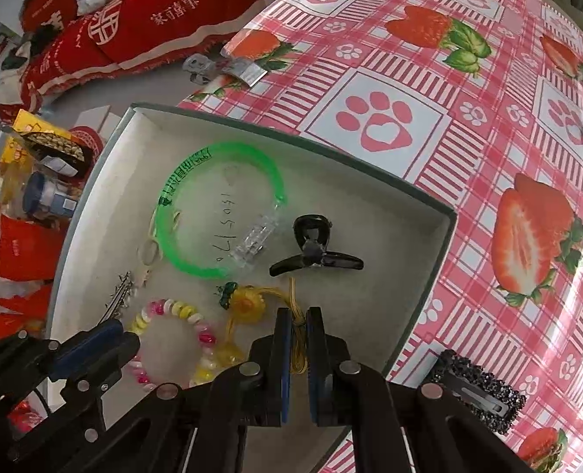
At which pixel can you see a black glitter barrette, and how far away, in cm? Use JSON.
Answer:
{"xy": [476, 391], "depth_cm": 9.8}

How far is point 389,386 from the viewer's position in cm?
7.1

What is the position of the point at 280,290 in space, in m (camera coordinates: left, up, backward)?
(0.005, -0.026, -0.130)

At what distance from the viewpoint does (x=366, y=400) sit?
0.061 metres

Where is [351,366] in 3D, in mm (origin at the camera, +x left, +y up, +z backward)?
(-19, -42, -77)

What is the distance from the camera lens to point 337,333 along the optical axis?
12.3 cm

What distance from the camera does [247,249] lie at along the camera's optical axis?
0.420 feet

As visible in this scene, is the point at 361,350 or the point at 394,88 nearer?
the point at 361,350

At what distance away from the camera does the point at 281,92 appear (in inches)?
6.46

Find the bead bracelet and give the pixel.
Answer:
(181, 308)

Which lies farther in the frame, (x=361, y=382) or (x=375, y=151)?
(x=375, y=151)

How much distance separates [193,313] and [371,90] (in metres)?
0.173

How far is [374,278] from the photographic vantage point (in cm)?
12.3

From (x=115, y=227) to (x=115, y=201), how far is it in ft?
0.066

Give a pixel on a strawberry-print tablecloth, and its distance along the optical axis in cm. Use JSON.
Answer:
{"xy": [390, 84], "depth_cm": 14.6}

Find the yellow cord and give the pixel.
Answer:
(296, 327)

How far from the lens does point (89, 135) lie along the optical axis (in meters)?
0.514

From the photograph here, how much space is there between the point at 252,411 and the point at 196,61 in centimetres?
27.8

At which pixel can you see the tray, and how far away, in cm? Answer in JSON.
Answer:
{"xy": [441, 249], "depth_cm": 9.4}

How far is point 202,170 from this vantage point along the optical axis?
6.07 inches

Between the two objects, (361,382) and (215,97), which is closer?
(361,382)

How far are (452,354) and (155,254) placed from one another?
17.9 centimetres
